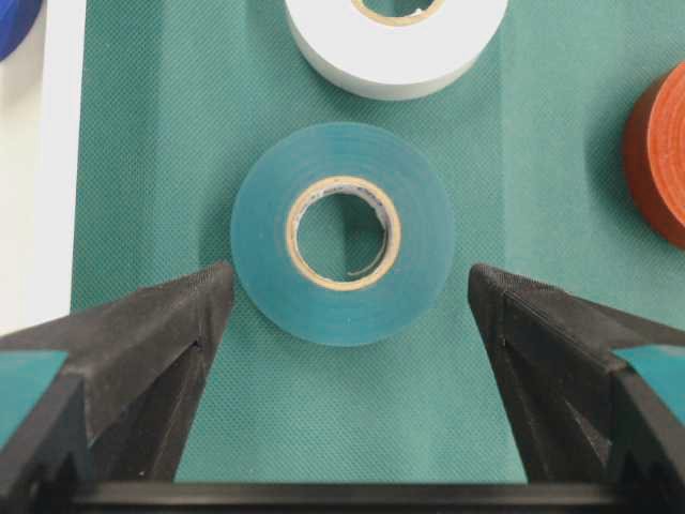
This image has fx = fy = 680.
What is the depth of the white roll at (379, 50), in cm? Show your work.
True size ≈ 6.1 cm
Endpoints: (300, 50), (483, 50)
Size in the image = 483 - 300 = 183 px
Depth = focal length · true size / size in the image = 680 · 6.1 / 183 = 22.7 cm
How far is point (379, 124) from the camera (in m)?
0.24
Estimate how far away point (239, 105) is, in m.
0.24
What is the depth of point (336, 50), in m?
0.22
